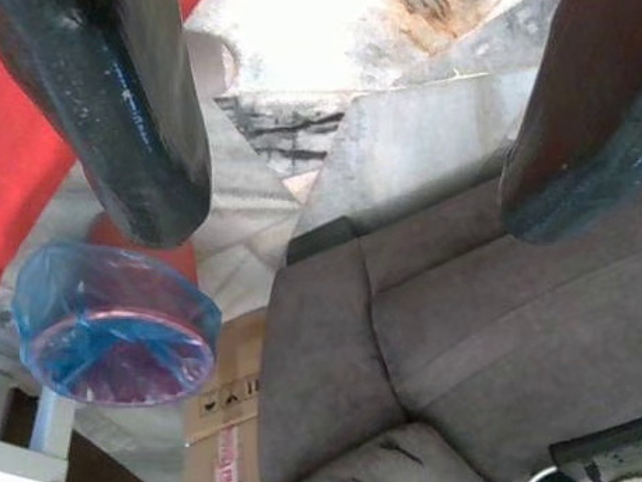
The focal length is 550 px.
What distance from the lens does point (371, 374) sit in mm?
805

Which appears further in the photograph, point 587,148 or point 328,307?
point 328,307

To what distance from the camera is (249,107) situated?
0.86 m

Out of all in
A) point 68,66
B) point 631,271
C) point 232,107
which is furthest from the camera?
point 232,107

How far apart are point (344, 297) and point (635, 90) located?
84.4cm

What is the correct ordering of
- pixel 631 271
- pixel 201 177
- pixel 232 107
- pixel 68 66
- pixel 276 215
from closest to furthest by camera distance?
1. pixel 68 66
2. pixel 201 177
3. pixel 631 271
4. pixel 232 107
5. pixel 276 215

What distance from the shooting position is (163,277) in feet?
2.69

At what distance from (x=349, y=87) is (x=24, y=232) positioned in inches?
21.10

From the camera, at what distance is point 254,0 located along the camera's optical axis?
73.9cm

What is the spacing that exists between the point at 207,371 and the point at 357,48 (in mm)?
554

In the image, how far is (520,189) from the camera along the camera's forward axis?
0.09 m

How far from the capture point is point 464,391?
73.3 centimetres

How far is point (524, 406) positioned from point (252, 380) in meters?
0.56

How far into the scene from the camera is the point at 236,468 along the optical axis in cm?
103.7

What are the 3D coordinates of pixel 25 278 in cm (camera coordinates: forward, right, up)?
(82.8, -44.6, -5.8)

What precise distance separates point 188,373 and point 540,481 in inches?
23.46

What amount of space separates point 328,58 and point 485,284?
1.303ft

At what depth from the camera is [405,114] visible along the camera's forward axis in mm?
902

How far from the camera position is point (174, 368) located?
0.93 meters

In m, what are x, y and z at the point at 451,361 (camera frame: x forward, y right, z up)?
(0.735, 0.172, -0.159)

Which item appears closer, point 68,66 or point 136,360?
point 68,66

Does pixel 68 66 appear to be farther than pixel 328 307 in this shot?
No

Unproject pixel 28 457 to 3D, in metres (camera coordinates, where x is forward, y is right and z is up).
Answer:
(0.946, -0.502, -0.372)
